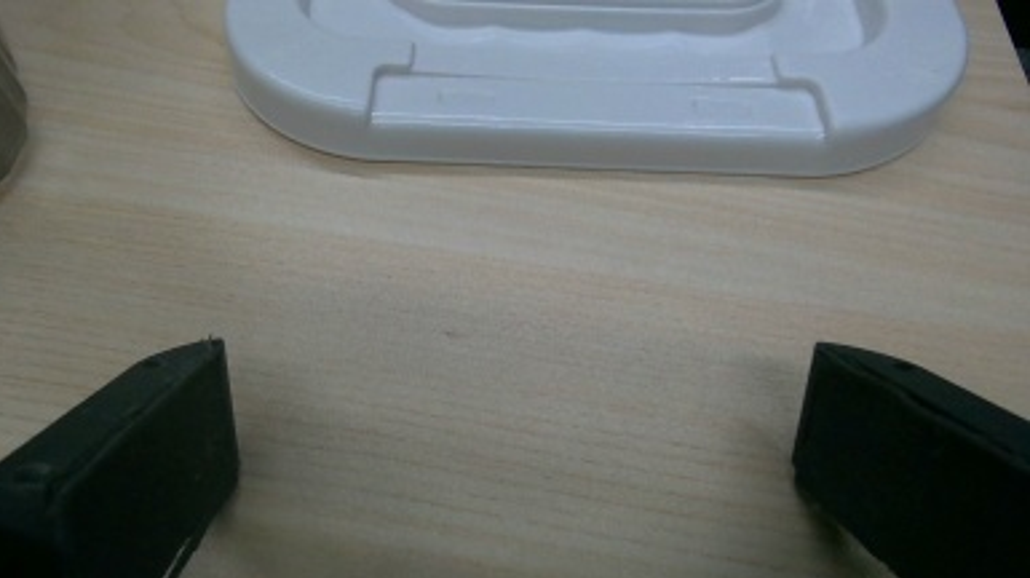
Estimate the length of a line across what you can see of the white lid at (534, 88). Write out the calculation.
Physical size: about 15.2 cm
Edges: (239, 88), (953, 88)
Size in the image = 953 - 239 = 714 px
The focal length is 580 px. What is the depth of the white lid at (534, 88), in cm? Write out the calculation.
Distance from the camera = focal length * physical size / size in the image = 580 * 15.2 / 714 = 12.3 cm
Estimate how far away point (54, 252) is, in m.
0.117
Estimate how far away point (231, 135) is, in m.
0.131
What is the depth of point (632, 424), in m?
0.100
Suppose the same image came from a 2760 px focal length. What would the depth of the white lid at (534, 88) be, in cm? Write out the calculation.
Distance from the camera = focal length * physical size / size in the image = 2760 * 15.2 / 714 = 58.8 cm
